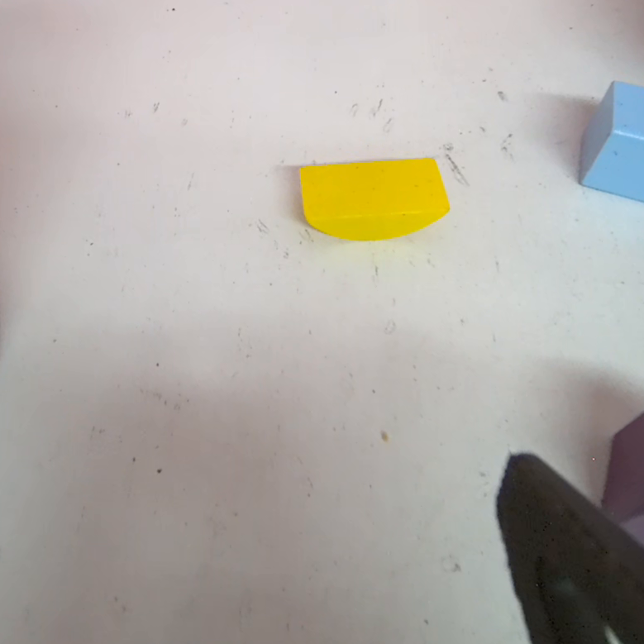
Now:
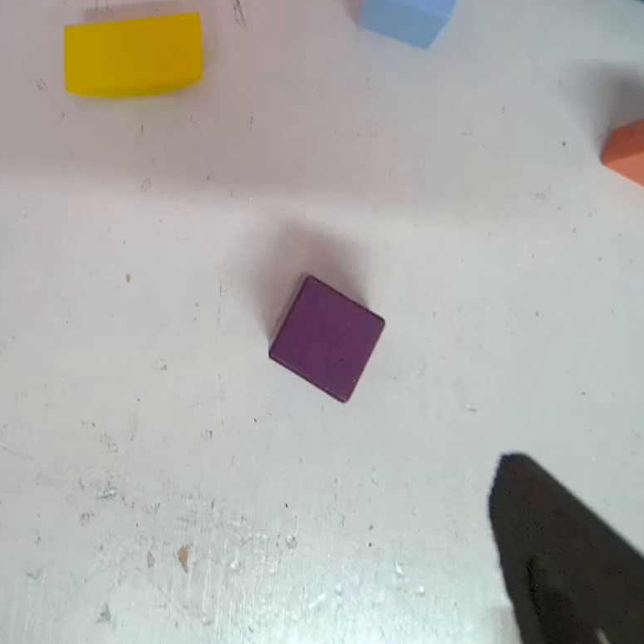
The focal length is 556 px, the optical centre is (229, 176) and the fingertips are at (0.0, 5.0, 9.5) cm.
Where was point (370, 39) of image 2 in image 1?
[600, 197]
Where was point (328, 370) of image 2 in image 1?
out of view
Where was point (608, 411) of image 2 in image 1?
out of view
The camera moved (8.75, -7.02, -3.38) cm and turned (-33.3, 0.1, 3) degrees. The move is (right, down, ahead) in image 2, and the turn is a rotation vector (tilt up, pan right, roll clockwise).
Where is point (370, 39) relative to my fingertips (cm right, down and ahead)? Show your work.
In image 1: (600, 197)
Lens distortion: small
Corrected for the turn = (600, 197) rotated by (33.3, -0.1, -3) degrees = (656, -185)
Shift in x = 656 − 370 = 286 px
Pixels from centre = 656 − 229 = 427 px
Depth = (focal length × move right − pixels from centre × move ahead) / shift = (556 × 8.75 − 427 × (-3.38)) / 286 = (4865 − (-1443.26)) / 286 = 6308.26 / 286 = 22.1 cm
Right of the camera ≈ 5.6 cm
Down from the camera ≈ -5.1 cm
Offset = (right, down, depth) − fingertips = (5.6, -5.1, 22.1) − (0.0, 5.0, 9.5) = (5.6, -10.1, 12.6) cm
Between the fingers? no
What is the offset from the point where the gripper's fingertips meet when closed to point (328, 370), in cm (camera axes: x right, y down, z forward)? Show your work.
In image 1: out of view, so can't triangulate
Estimated depth ≈ 17.8 cm
Right of the camera ≈ 3.2 cm
Down from the camera ≈ 5.8 cm
Offset = (right, down, depth) − fingertips = (3.2, 5.8, 17.8) − (0.0, 5.0, 9.5) = (3.2, 0.8, 8.3) cm
Between the fingers? no
